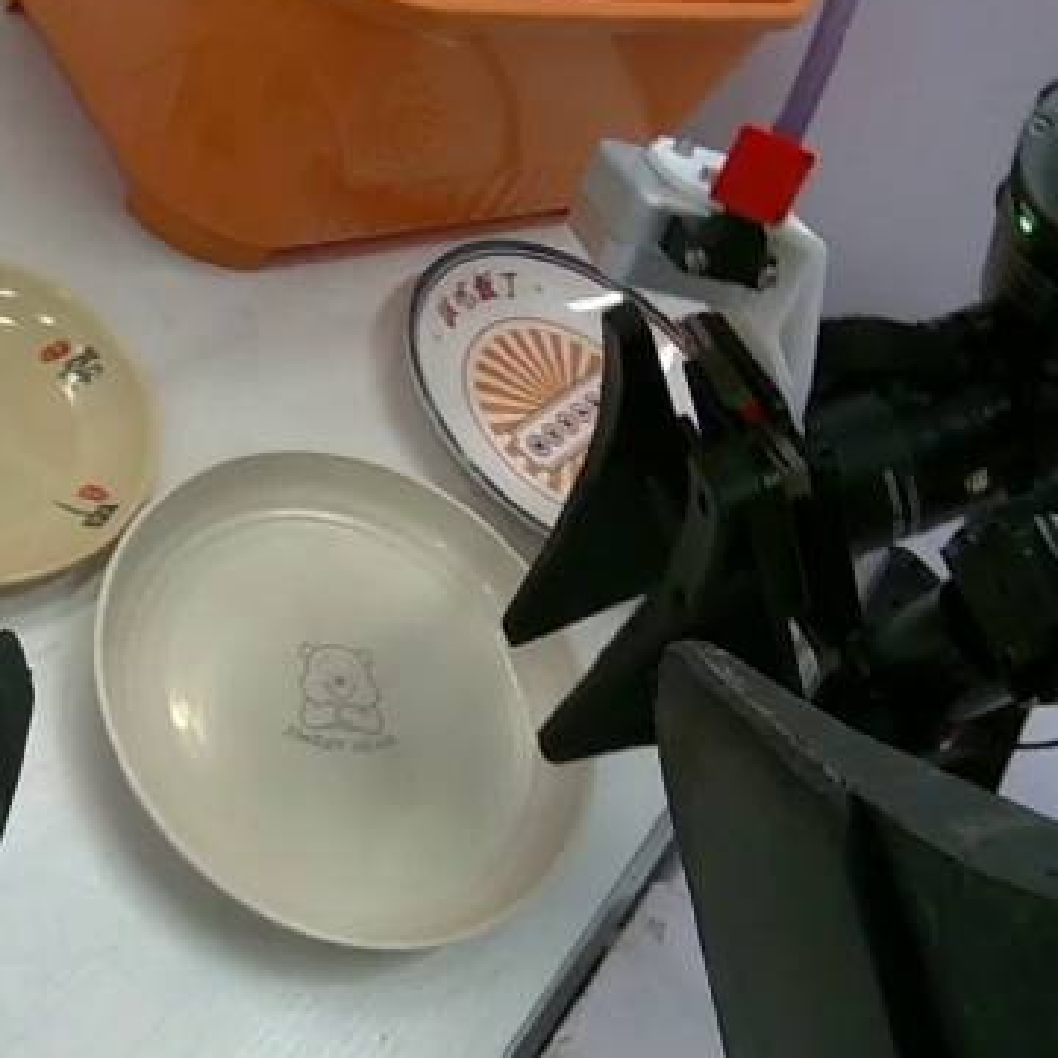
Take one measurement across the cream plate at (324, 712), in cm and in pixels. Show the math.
Physical size ≈ 19.9 cm
Edges: (211, 471), (475, 930)
Apparent size = √((475 - 211)² + (930 - 471)²) = 530 px
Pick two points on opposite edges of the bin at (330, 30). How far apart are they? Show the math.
Physical size ≈ 33.9 cm
Edges: (48, 42), (756, 42)
Apparent size = 756 - 48 = 708 px
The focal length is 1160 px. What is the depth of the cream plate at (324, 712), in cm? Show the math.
Distance = focal length × physical size / apparent size = 1160 × 19.9 / 530 = 43.6 cm
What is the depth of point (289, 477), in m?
0.479
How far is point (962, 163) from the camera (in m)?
0.700
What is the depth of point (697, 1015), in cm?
43.3
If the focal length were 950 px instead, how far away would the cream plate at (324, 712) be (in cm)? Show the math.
Distance = focal length × physical size / apparent size = 950 × 19.9 / 530 = 35.7 cm
